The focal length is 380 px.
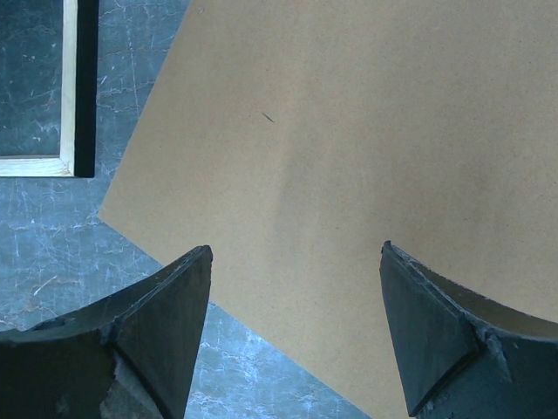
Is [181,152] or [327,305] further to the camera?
[181,152]

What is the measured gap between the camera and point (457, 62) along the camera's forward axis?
22.0 cm

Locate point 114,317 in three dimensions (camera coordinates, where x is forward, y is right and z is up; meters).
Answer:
(0.080, -0.034, -0.023)

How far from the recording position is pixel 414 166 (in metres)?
0.23

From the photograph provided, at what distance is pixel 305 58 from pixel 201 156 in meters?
0.10

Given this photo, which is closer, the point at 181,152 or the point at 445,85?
the point at 445,85

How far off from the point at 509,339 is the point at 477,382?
15 mm

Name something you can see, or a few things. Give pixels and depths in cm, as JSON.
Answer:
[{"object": "backing board", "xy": [419, 130], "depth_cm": 22.8}]

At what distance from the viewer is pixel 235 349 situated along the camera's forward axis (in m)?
0.28

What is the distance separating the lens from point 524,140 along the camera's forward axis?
0.21 metres

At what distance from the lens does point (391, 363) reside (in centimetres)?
23.4

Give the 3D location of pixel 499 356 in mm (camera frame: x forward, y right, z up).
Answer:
(58, 35, -24)

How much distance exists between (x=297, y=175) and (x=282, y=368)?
0.13 m

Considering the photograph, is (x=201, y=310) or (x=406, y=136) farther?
(x=406, y=136)

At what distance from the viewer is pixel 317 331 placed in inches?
9.90

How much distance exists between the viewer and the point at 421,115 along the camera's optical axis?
22.8cm

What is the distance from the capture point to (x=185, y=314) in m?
0.11

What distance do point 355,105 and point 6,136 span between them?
329mm
